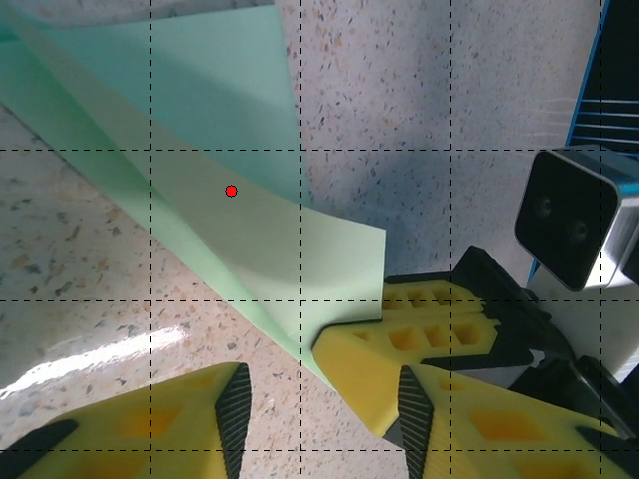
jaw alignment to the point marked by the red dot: left 0.026 m, up 0.036 m
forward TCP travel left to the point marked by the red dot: 0.033 m
